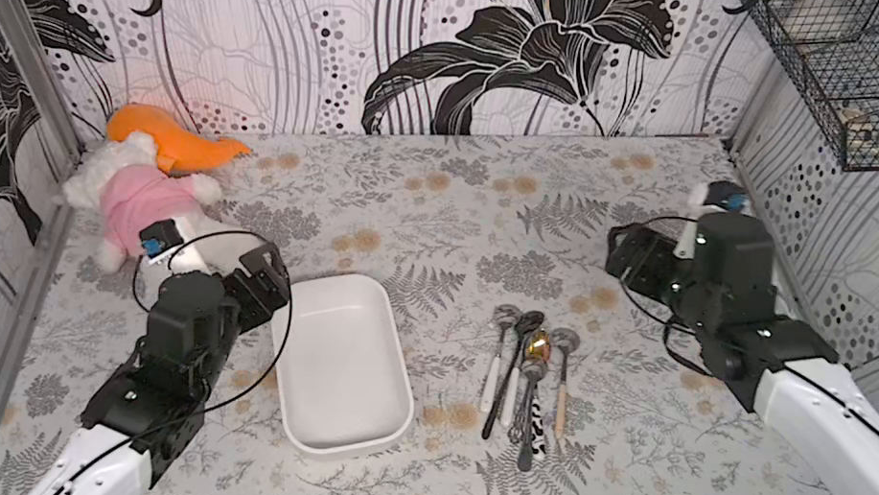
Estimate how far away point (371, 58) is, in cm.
114.9
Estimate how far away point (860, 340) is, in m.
0.978
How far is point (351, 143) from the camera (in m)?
1.245
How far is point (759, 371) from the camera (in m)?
0.569
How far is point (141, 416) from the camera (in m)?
0.573
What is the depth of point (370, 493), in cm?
86.1
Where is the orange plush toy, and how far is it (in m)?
(177, 147), 1.174 m
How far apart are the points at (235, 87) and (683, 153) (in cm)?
78.9
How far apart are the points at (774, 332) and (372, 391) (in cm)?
50.4
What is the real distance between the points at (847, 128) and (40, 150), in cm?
115.4
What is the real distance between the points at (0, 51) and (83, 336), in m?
0.448
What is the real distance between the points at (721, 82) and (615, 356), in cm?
53.9
